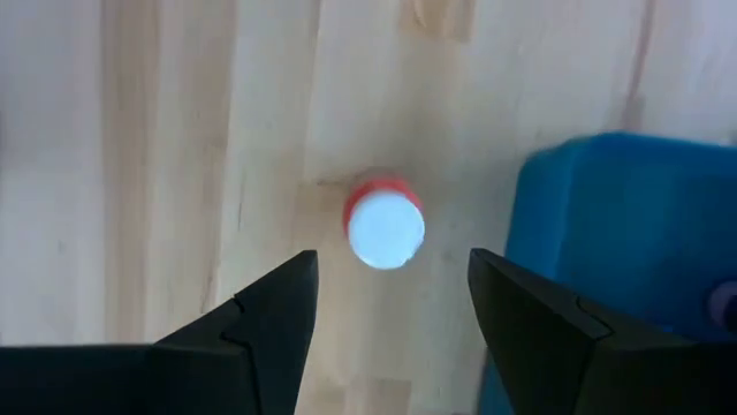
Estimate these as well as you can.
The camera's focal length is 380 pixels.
To grasp the white cap, what opening width is needed?
Around 2.6 cm across.
From where this photo was taken, how far away is the white cap?
About 13.0 cm from the camera.
